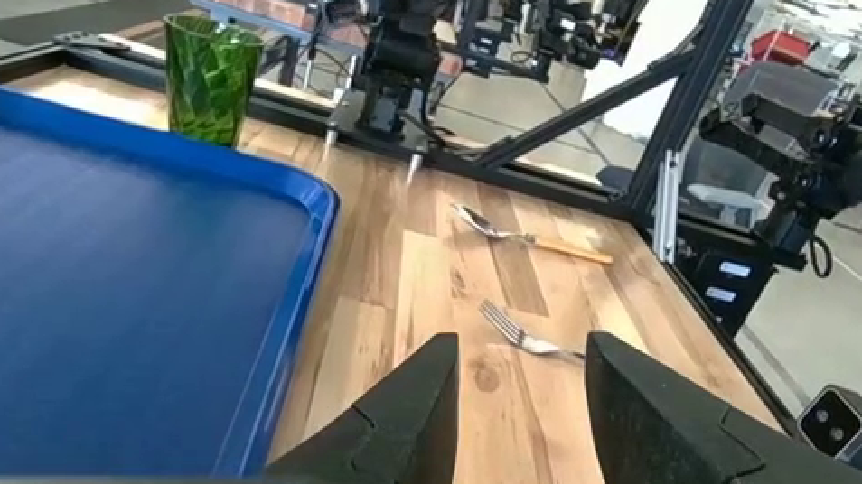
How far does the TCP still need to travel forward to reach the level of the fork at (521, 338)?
312 millimetres
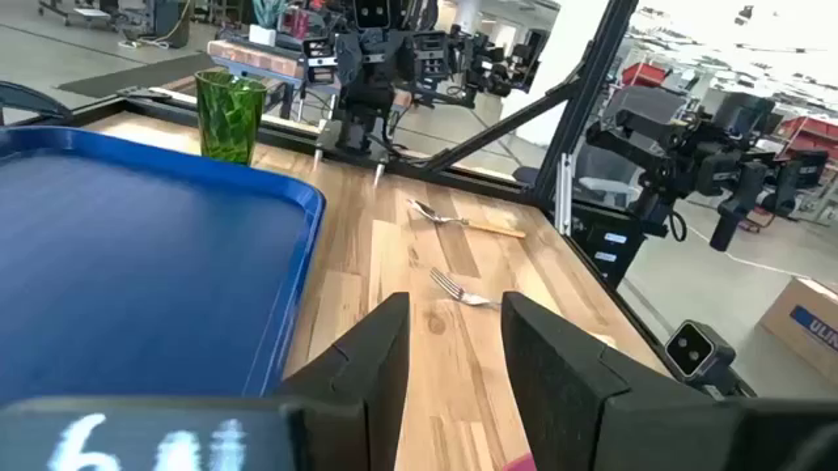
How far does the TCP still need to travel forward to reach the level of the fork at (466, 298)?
308 millimetres
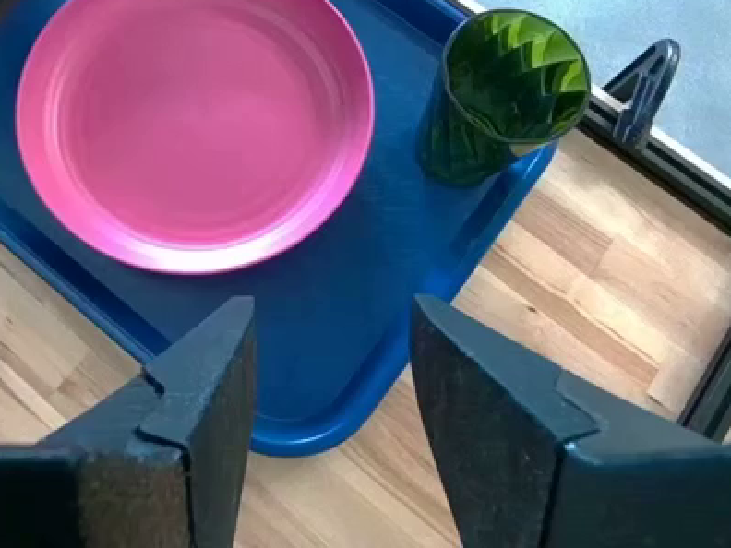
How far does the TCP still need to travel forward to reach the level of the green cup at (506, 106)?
334 millimetres
